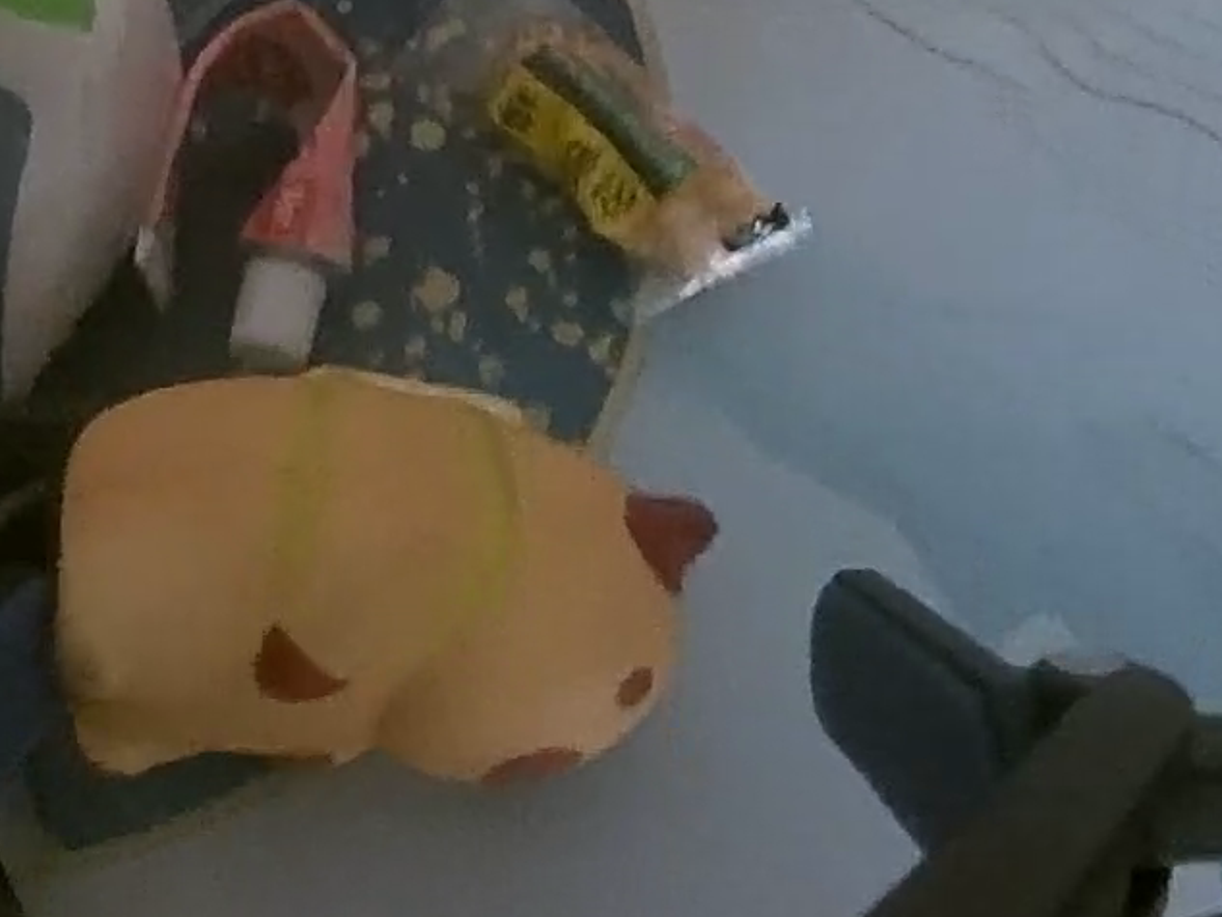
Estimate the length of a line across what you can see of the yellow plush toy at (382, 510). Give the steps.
True size: about 3.7 cm
Endpoints: (377, 752), (385, 377)
Size in the image = sqrt((385 - 377)^2 + (752 - 377)^2) = 375 px
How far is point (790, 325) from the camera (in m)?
0.209
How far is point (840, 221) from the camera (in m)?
0.218
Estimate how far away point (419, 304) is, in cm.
21.7
